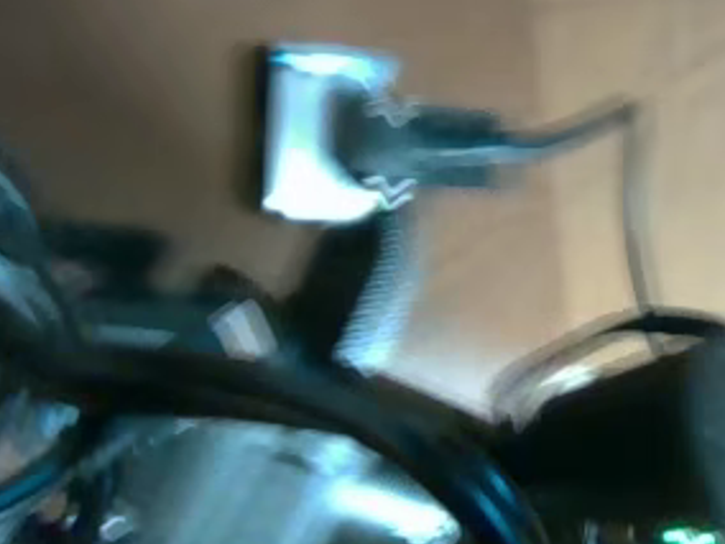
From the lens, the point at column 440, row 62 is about 63.8 cm away.
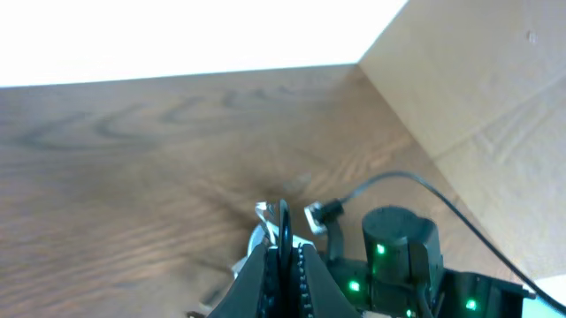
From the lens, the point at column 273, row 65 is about 74.3 cm away.
